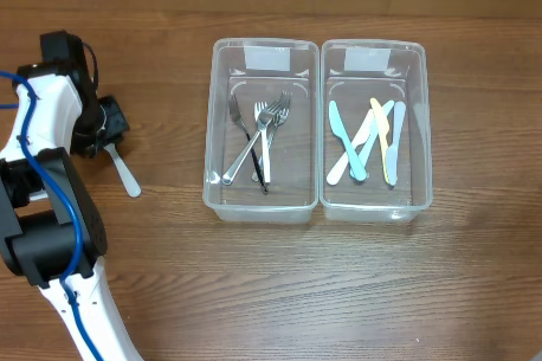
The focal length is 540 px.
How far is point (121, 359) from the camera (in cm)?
63.9
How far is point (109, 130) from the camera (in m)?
0.876
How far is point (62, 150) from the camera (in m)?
0.549
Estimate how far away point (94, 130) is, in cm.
83.4
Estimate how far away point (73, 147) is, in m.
0.864
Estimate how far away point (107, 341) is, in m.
0.624
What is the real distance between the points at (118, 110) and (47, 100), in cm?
24.7
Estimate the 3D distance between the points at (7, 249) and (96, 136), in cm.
34.3
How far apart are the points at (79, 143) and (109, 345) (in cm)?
38.4
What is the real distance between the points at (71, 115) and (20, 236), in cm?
18.5
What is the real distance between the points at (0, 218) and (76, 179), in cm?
8.1
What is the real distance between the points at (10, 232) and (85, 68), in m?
0.347
